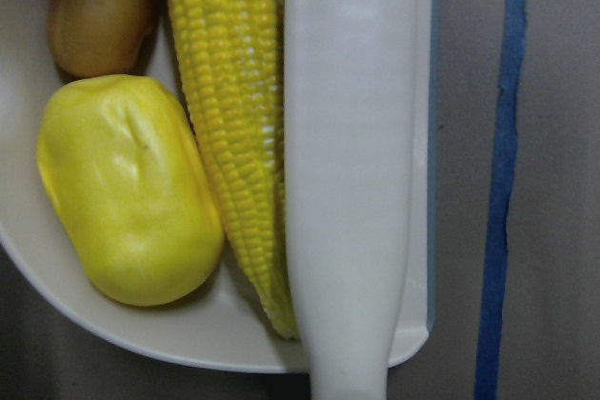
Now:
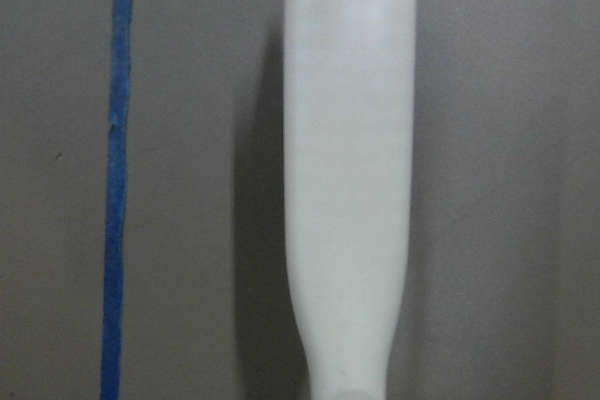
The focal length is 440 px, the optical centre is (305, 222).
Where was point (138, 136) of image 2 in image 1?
[533, 102]
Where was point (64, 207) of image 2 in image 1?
[442, 183]
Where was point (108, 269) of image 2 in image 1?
[489, 250]
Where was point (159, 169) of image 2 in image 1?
[556, 137]
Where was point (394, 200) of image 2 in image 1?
moved
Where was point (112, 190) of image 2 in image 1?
[499, 164]
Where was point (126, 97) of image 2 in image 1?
[520, 58]
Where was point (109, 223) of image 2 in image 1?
[493, 200]
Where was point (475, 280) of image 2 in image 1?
out of view
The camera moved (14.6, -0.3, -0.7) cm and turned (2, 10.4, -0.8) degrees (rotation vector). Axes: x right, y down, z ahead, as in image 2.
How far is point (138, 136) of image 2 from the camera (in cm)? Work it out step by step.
In image 1: (533, 102)
Lens distortion: small
Corrected for the turn = (533, 102) rotated by (-2, -10.4, 0.8) degrees = (439, 129)
Disparity in x = 439 - 138 = 301 px
Pixels from centre = 439 - 305 = 134 px
Depth = (focal length * move right - pixels from centre * move ahead) / disparity = (440 * 14.6 - 134 * (-0.7)) / 301 = (6424 - (-93.8)) / 301 = 6517.8 / 301 = 21.7 cm
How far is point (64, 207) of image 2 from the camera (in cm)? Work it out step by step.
In image 1: (442, 183)
Lens distortion: small
Corrected for the turn = (442, 183) rotated by (-2, -10.4, 0.8) degrees = (358, 201)
Disparity in x = 358 - 64 = 294 px
Pixels from centre = 358 - 305 = 53 px
Depth = (focal length * move right - pixels from centre * move ahead) / disparity = (440 * 14.6 - 53 * (-0.7)) / 294 = (6424 - (-37.1)) / 294 = 6461.1 / 294 = 22.0 cm
